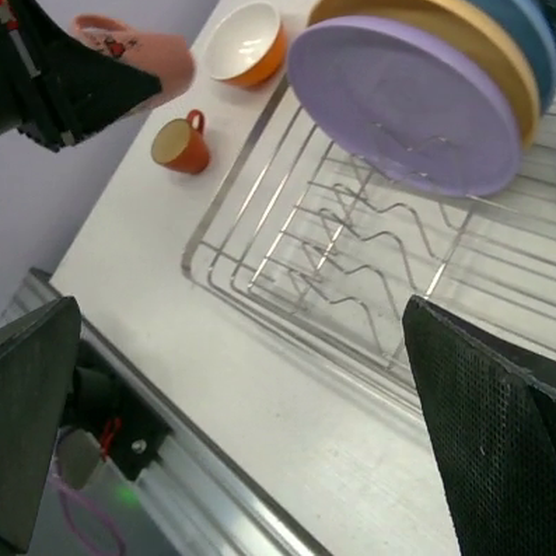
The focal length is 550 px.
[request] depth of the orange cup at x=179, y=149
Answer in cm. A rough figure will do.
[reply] 68 cm
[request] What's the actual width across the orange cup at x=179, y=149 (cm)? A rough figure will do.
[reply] 7 cm
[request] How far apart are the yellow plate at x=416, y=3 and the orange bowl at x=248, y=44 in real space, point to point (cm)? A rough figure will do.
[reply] 40 cm
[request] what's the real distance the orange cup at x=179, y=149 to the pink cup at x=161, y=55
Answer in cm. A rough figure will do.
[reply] 25 cm
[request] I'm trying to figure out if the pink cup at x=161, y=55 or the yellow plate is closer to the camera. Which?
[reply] the yellow plate
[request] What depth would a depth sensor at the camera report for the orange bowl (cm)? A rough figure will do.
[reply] 72 cm
